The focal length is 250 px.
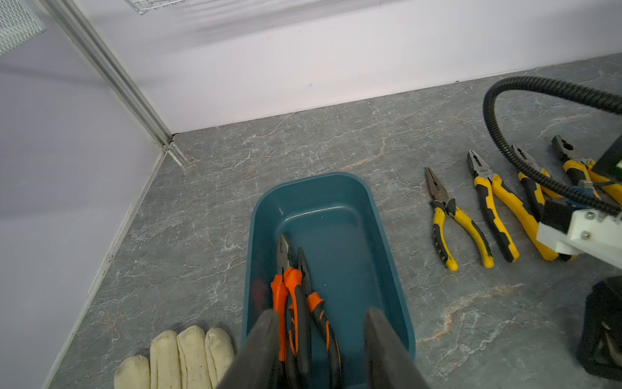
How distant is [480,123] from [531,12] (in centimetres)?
22.9

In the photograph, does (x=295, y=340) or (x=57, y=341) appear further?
(x=57, y=341)

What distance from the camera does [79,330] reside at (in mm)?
371

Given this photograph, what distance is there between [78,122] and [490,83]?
0.81 metres

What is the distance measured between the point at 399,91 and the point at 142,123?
1.990ft

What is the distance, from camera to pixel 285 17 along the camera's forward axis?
0.46m

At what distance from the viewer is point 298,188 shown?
0.38 m

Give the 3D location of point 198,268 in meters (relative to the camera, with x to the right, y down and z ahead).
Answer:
(-0.172, 0.105, 0.388)

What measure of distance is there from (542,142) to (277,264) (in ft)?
1.50

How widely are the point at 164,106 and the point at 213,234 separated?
0.37 meters

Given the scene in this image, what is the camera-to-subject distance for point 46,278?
0.40 m

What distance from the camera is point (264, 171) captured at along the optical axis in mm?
482

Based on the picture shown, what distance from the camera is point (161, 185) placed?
0.52 m

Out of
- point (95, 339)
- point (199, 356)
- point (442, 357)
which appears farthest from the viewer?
point (95, 339)

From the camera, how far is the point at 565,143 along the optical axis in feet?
1.21

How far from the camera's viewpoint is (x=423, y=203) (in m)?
0.37

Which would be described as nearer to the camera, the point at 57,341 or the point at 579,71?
the point at 57,341

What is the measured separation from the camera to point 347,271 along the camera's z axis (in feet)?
1.09

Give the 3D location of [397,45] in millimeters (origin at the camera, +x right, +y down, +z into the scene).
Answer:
(176, -285, 490)

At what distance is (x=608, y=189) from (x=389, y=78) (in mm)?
388

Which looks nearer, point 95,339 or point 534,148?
point 95,339

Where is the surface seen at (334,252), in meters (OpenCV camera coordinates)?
(0.034, 0.076, 0.351)

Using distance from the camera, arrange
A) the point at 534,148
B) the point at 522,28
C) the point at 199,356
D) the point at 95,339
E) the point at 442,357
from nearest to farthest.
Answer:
1. the point at 442,357
2. the point at 199,356
3. the point at 95,339
4. the point at 534,148
5. the point at 522,28
